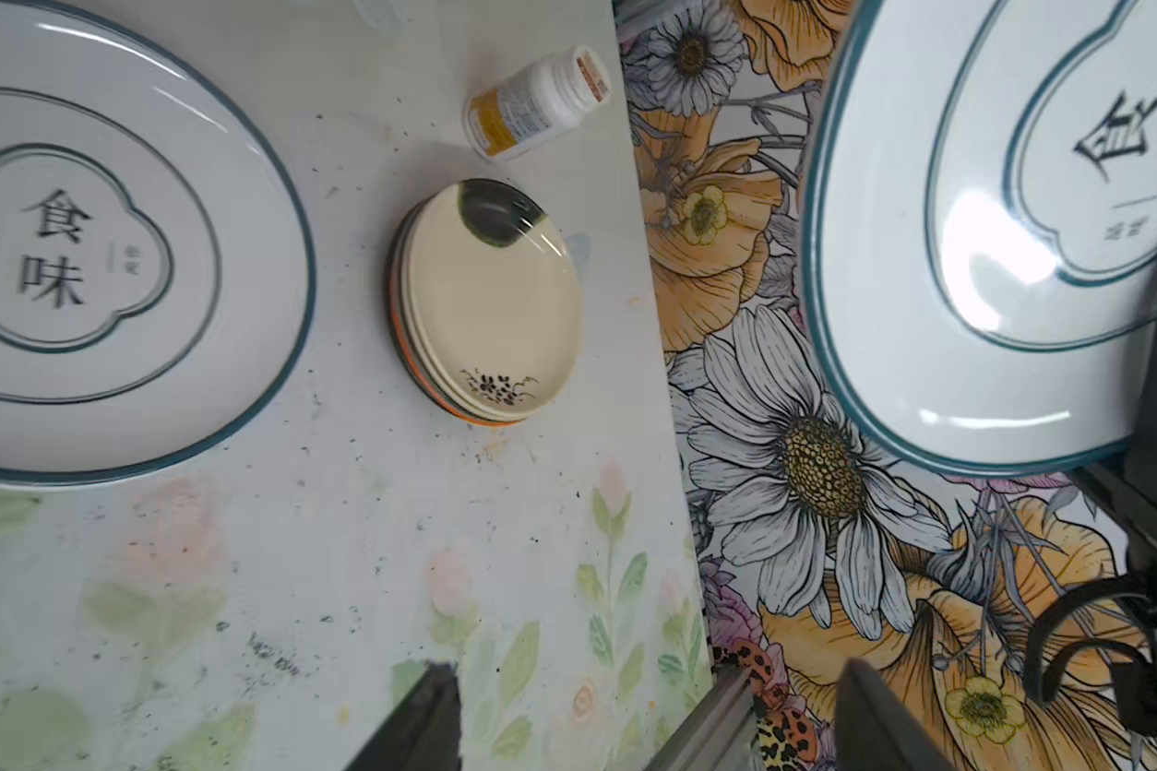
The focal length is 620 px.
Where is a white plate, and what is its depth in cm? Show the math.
Pixel: (49, 274)
Edges: (50, 2), (50, 484)
Span in the image = 484 - 2 = 482 px
True span ≈ 17.8 cm
Distance = focal length · true span / span in the image = 620 · 17.8 / 482 = 22.9 cm
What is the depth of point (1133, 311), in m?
0.170
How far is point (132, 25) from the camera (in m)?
0.299
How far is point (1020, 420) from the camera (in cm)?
17.2
